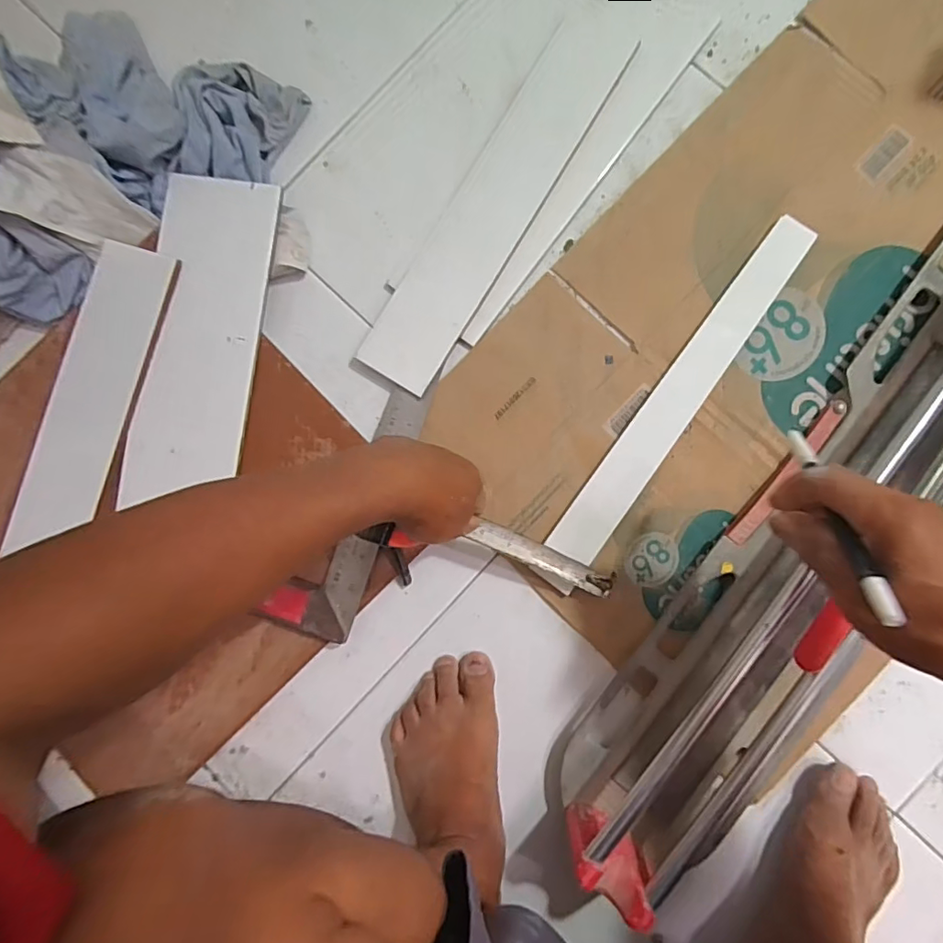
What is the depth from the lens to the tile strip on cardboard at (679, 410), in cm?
48.9
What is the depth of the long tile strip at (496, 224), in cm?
51.3
